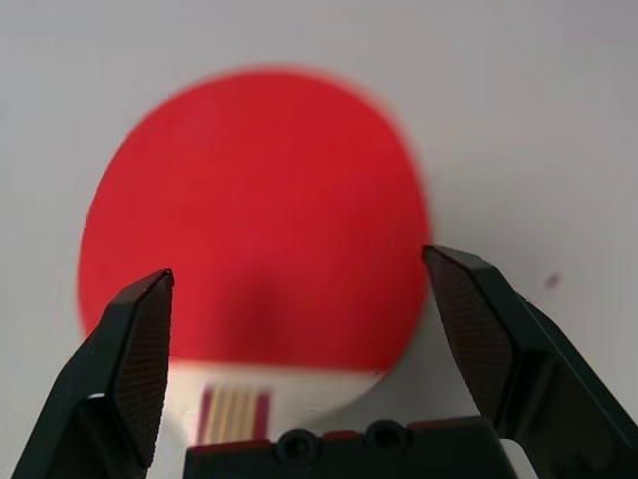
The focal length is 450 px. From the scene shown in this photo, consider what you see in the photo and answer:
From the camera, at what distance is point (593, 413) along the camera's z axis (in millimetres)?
74

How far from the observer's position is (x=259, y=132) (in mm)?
239

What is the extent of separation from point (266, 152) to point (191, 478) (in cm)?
19.1

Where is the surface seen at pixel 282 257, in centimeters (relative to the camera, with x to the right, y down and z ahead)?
(-1.8, 0.9, 21.5)

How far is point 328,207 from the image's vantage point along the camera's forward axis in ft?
0.736

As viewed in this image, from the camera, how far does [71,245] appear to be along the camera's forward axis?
21.8 cm

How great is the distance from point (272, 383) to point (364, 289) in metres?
0.059

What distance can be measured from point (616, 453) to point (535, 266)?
6.18 inches

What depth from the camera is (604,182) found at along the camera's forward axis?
229mm

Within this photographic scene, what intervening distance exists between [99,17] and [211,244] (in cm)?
15.6

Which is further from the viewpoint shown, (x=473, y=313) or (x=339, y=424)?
(x=339, y=424)

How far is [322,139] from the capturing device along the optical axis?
238 mm

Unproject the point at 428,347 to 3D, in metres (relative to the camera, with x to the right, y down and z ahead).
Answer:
(0.050, 0.050, 0.208)

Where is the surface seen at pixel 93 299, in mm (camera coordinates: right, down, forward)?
(-107, 28, 207)

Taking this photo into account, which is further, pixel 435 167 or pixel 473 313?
pixel 435 167

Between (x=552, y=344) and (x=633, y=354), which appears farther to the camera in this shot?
(x=633, y=354)

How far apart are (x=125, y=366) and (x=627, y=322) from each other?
0.703 ft

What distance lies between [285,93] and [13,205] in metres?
0.154

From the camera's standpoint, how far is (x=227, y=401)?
7.58 inches

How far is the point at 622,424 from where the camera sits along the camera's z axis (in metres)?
0.070

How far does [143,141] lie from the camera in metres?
0.238
